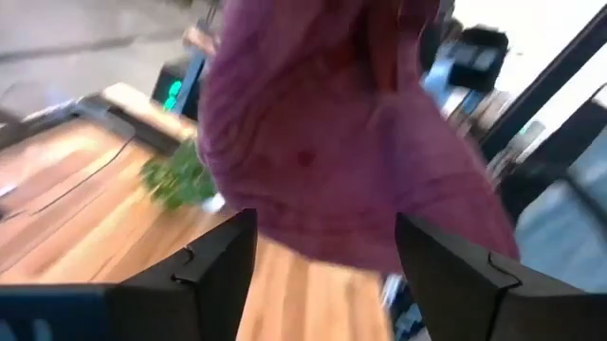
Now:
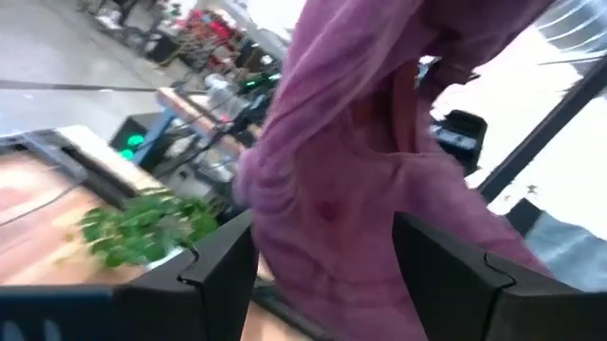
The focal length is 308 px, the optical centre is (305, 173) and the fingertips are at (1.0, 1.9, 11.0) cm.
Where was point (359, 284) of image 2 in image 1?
[333, 218]
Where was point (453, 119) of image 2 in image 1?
[472, 35]
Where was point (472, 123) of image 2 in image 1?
[492, 38]
